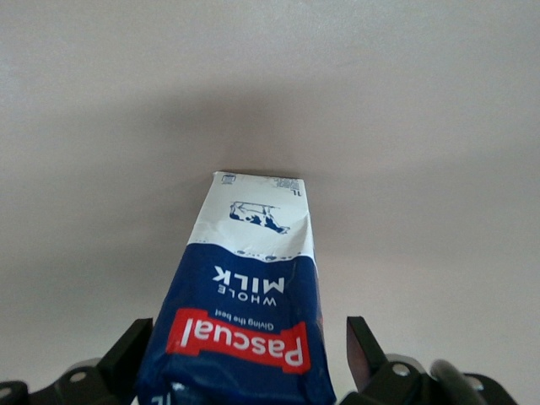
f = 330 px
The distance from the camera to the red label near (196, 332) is 12.1cm.
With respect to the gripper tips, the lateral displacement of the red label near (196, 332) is 1.8cm to the left.
